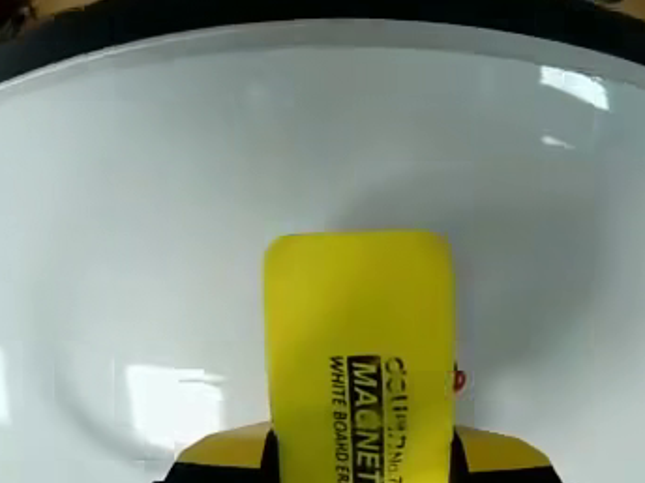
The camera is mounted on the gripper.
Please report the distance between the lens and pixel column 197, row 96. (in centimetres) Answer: The depth is 16.5 cm.
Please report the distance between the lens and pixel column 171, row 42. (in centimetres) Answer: The depth is 16.9 cm.
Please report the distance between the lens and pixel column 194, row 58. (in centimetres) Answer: The depth is 16.7 cm.
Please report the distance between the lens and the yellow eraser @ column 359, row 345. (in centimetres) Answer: The depth is 9.1 cm.
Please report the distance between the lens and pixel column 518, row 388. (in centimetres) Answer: The depth is 14.5 cm.
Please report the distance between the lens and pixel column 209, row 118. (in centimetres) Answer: The depth is 16.4 cm.
